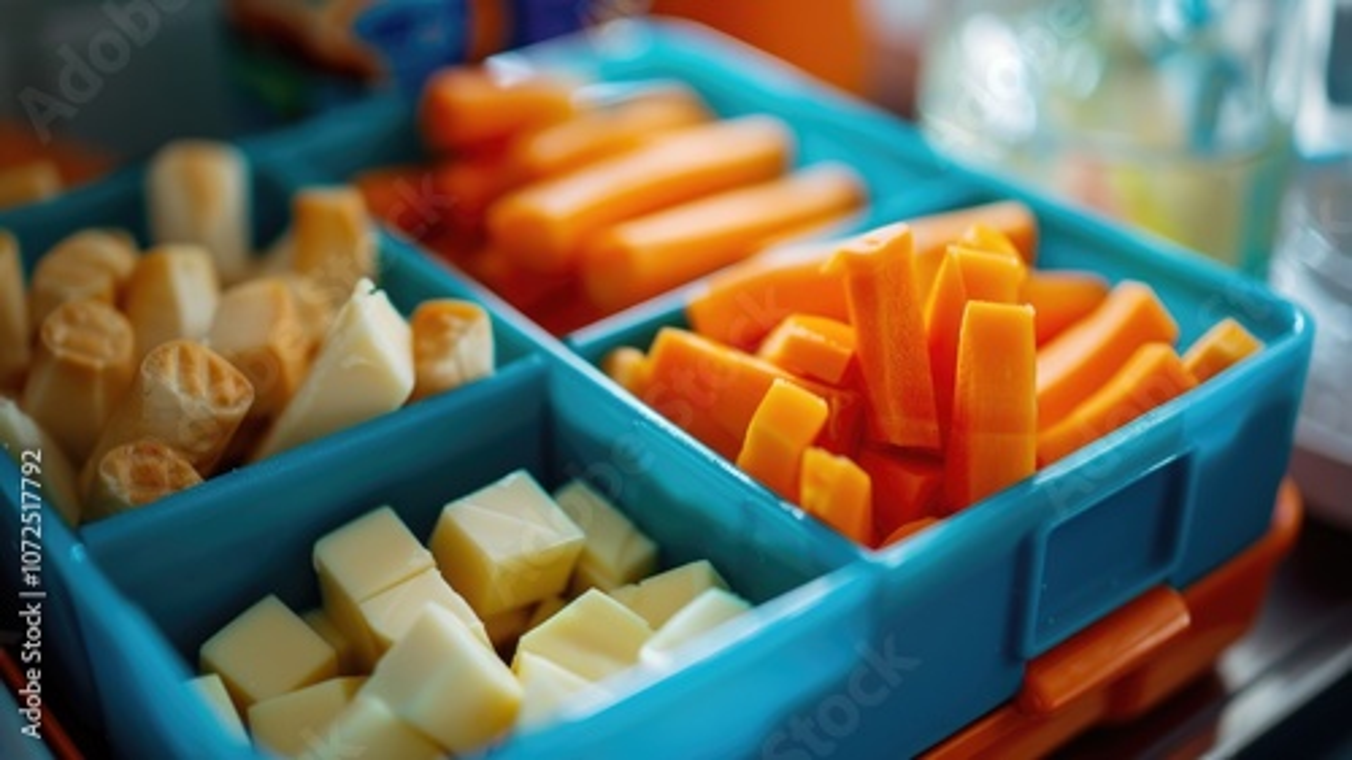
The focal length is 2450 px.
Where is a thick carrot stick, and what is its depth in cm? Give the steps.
Position in the image: (823, 293)
Endpoints: (690, 320), (1031, 215)
Size in the image = sqrt((1031 - 690)^2 + (320 - 215)^2) = 357 px
Physical size: about 6.1 cm
Distance = focal length * physical size / size in the image = 2450 * 6.1 / 357 = 41.9 cm
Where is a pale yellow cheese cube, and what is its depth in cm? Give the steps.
Position in the image: (350, 374)
Endpoints: (263, 458), (398, 315)
Size in the image = sqrt((398 - 263)^2 + (458 - 315)^2) = 197 px
Physical size: about 3.1 cm
Distance = focal length * physical size / size in the image = 2450 * 3.1 / 197 = 38.6 cm
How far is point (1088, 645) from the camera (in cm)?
38.9
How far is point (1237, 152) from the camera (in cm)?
50.2
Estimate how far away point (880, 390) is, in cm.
38.1
